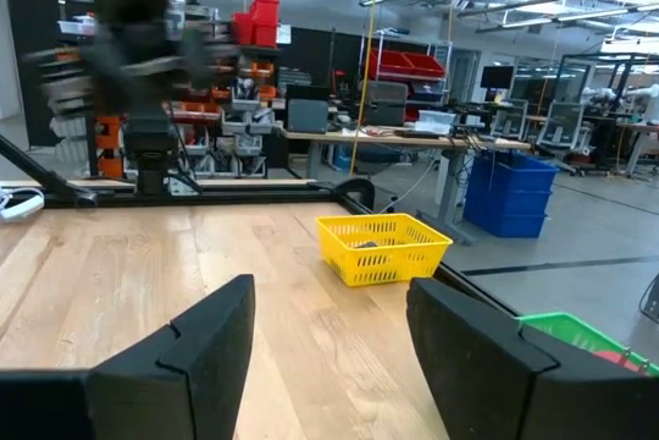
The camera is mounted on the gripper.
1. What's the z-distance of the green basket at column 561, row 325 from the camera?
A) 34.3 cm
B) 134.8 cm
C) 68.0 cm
A
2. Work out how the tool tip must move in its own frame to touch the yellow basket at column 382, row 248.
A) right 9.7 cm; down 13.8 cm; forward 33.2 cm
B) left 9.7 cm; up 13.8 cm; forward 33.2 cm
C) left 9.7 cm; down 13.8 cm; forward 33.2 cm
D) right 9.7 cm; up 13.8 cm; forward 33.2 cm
A
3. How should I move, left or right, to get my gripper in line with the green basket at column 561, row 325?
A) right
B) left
A
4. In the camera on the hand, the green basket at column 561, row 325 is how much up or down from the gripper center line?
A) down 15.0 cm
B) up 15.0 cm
A
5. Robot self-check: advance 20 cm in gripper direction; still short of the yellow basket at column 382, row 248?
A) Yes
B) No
A
